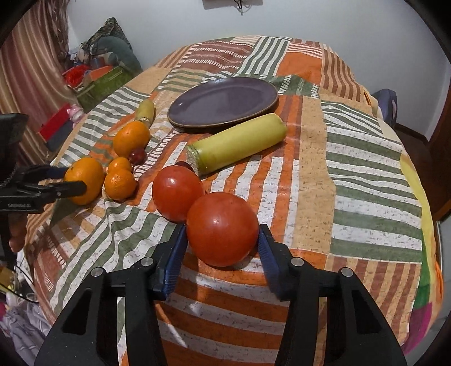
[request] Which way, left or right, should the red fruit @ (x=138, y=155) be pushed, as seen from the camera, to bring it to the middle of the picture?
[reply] Right.
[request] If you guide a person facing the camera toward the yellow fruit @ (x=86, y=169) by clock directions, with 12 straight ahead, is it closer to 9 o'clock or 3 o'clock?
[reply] 3 o'clock.
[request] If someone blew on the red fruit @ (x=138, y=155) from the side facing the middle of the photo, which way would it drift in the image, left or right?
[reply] Left.
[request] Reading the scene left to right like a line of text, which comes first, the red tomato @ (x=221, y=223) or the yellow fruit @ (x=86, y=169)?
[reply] The yellow fruit.
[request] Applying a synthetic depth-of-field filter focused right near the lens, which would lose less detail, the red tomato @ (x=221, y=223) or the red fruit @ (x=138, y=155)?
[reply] The red tomato.
